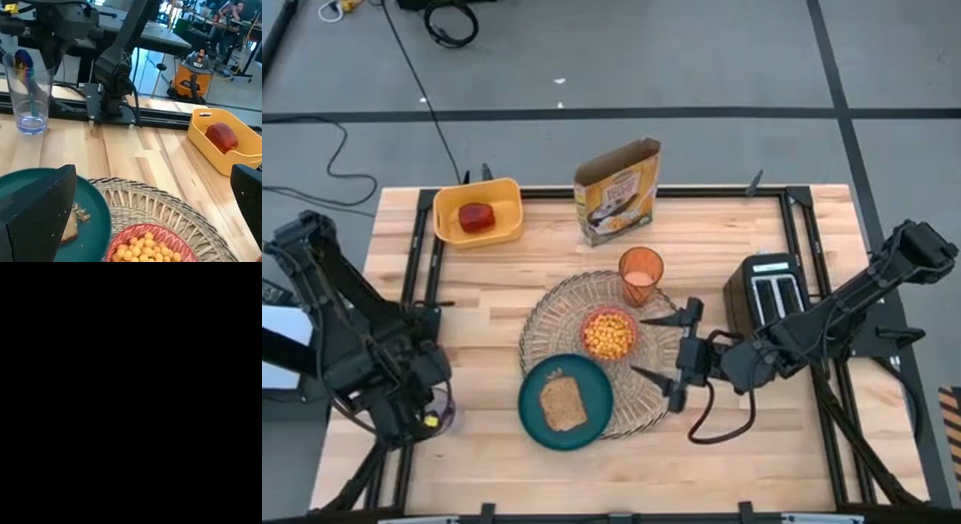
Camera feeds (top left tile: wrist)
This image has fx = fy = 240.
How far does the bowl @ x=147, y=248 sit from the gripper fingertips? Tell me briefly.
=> From the end effector fingertips to the bowl @ x=147, y=248 it is 23.2 centimeters.
